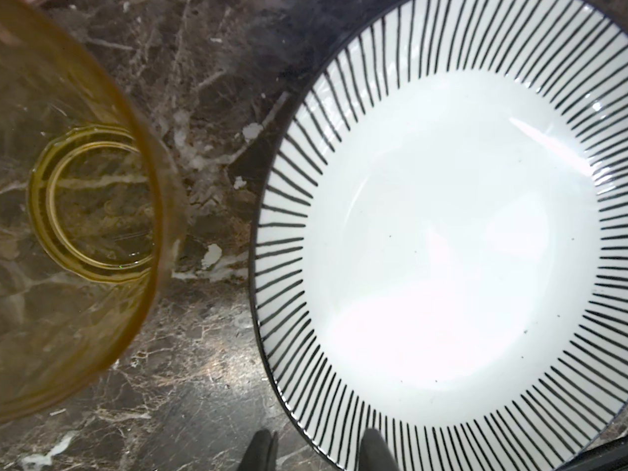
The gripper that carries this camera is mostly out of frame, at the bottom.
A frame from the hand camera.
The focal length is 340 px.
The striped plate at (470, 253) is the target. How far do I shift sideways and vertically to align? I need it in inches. right by 3.1 / up by 0.6
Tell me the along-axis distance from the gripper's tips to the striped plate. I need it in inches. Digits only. 3.4
